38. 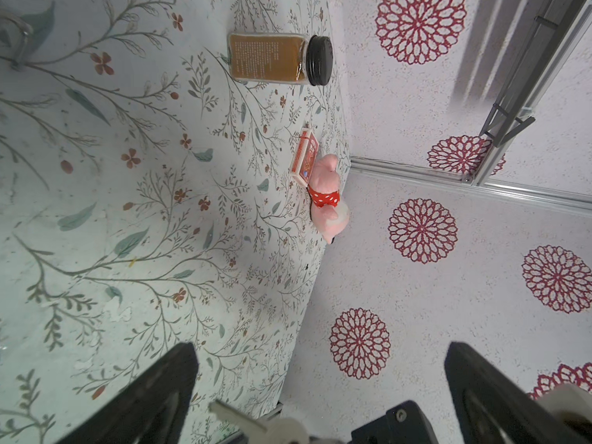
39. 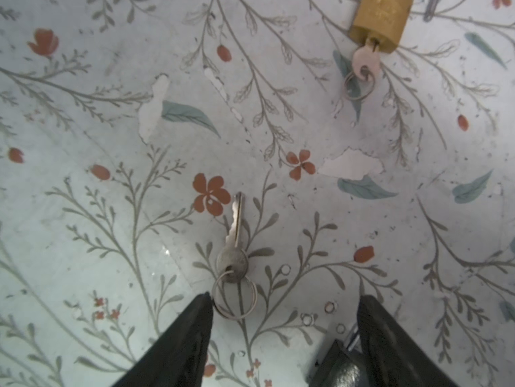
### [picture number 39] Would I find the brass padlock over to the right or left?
Right

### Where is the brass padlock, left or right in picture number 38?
Left

